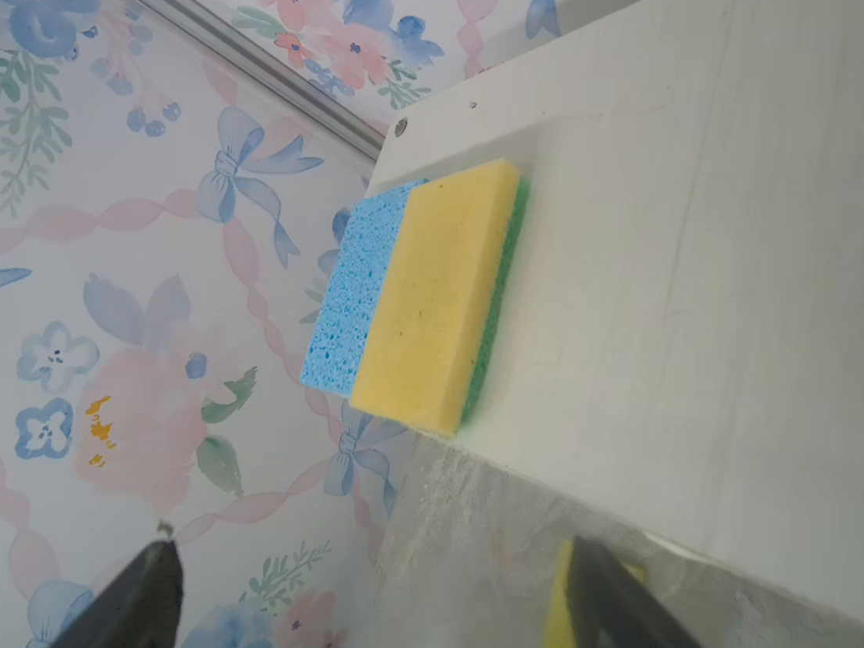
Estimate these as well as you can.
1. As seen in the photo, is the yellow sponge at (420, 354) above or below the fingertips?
above
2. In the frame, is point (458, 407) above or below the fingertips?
above
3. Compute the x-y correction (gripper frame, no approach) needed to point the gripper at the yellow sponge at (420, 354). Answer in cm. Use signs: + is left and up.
(-2.3, -4.6)
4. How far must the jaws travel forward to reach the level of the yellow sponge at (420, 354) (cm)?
12.7
